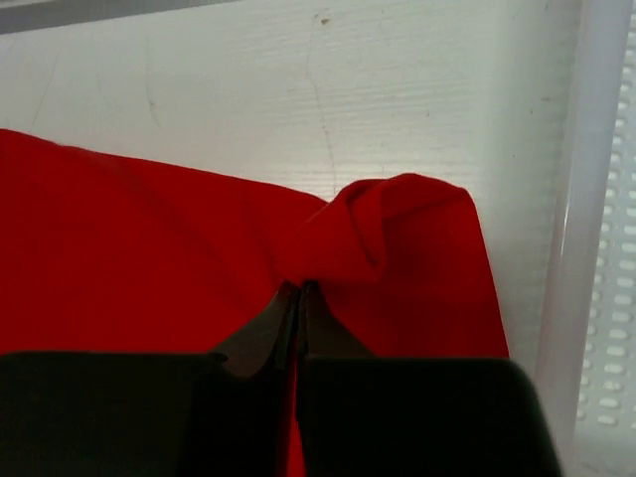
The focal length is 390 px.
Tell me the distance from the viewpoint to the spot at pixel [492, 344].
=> 21.4 cm
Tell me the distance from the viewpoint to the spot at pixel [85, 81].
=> 28.6 cm
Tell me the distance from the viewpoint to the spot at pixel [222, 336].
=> 25.6 cm
